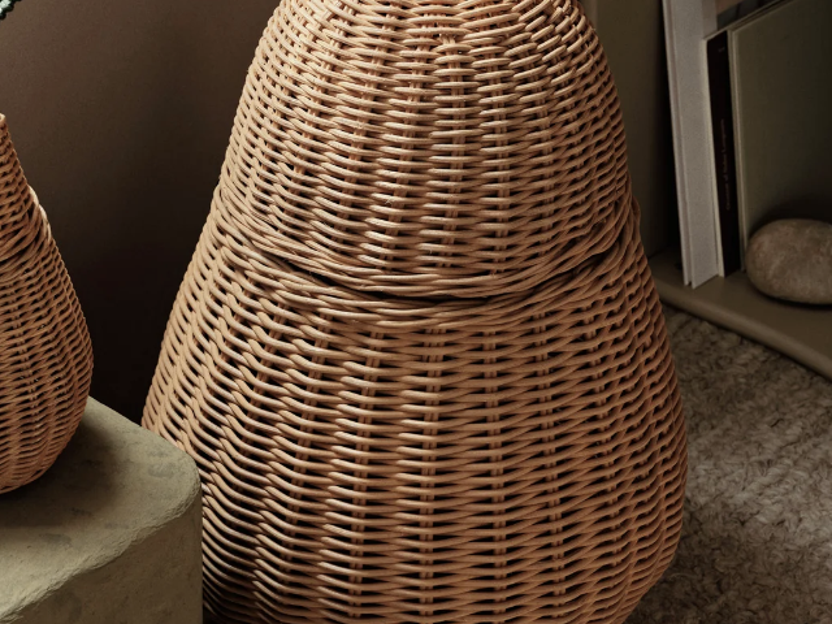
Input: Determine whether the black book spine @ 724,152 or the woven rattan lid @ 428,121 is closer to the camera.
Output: woven rattan lid
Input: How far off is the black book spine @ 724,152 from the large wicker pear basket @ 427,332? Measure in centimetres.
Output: 68
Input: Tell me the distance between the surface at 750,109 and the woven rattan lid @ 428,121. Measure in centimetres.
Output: 71
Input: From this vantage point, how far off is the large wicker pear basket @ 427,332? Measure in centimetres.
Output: 188
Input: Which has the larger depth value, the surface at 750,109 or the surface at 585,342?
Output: surface at 750,109
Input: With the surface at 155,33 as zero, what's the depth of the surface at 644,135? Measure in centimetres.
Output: 32
